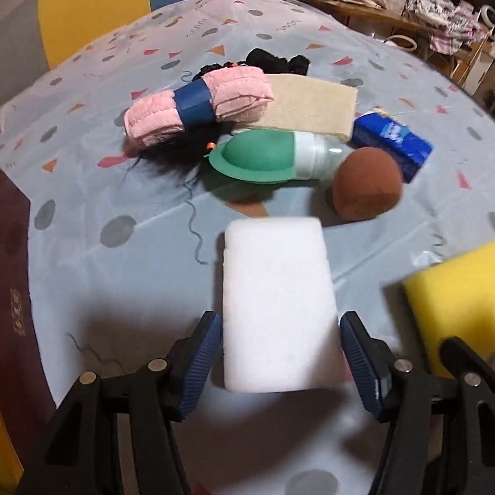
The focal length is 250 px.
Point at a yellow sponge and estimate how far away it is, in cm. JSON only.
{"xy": [470, 298], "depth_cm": 11.5}
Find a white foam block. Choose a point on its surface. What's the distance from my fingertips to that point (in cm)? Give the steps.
Where the fingertips would meet: at (279, 313), depth ≈ 13.1 cm
White foam block: at (280, 313), depth ≈ 11.9 cm
Forward = object depth − fingertip depth = 11.9 − 13.1 = -1.2 cm
Right of the fingertips ≈ 0.0 cm
Down from the fingertips ≈ -0.3 cm
Total distance = √(forward² + right² + down²) = √((-1.2)² + 0.0² + (-0.3)²) = 1.2 cm
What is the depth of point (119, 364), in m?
0.113
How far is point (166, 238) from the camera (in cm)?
15.2
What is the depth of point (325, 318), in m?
0.119
